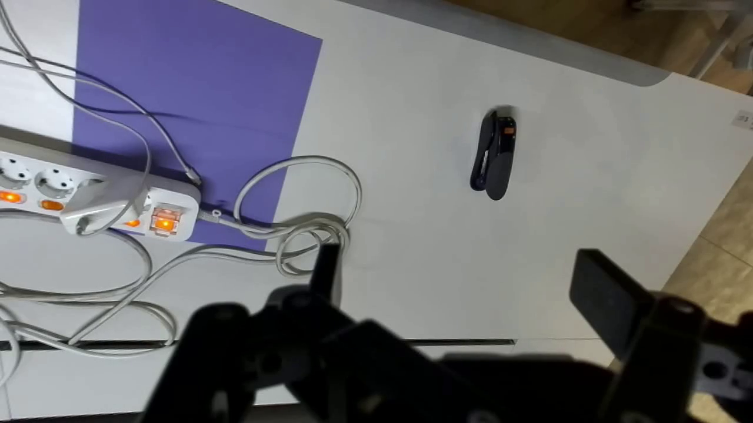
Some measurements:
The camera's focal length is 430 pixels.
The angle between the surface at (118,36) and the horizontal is 1 degree.
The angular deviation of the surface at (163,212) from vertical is 84 degrees.
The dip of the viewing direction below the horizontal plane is 56 degrees.
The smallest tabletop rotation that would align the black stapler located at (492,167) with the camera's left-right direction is 84 degrees.
